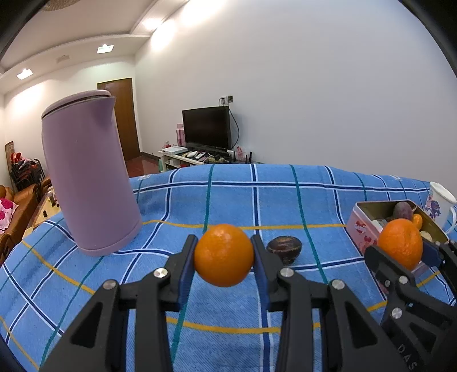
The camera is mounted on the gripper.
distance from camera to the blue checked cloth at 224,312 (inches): 5.6
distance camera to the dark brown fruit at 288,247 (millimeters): 185
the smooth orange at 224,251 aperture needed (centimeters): 3.4
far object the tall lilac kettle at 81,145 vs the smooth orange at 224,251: tall lilac kettle
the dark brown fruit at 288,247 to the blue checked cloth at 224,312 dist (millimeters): 100
